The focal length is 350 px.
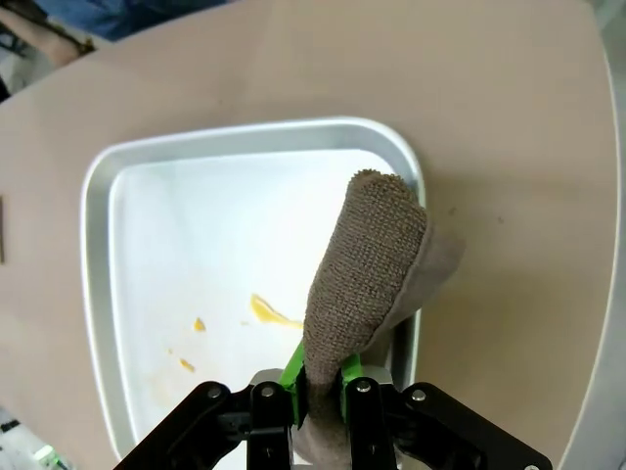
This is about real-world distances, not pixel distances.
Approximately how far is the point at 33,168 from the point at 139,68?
0.222 meters

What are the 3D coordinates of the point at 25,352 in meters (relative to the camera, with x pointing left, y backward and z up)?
(0.450, -0.409, -0.173)

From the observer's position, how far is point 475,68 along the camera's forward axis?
207 millimetres

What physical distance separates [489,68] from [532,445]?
0.930 feet

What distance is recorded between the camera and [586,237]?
0.621ft

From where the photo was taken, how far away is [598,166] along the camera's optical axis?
185 millimetres

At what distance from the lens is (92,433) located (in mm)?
368

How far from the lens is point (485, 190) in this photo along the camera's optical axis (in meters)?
0.213

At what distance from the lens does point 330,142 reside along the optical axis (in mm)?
233

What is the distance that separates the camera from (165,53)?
0.922 ft

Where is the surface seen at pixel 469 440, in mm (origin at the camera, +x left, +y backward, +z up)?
(-43, -82, -55)

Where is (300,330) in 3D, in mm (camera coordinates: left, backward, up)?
(9, -258, -65)

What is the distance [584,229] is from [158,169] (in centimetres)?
33.3

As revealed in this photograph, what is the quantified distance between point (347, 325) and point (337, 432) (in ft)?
0.165

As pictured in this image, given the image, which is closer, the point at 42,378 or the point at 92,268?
the point at 92,268

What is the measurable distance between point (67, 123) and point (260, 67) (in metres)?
0.259

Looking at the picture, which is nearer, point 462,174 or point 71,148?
point 462,174

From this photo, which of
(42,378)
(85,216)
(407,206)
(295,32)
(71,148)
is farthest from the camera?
(42,378)

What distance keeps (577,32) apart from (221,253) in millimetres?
328

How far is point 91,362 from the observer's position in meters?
0.345

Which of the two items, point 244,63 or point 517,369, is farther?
point 244,63

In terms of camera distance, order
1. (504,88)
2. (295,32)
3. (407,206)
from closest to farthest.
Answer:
(407,206)
(504,88)
(295,32)

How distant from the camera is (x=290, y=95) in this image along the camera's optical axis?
0.816ft
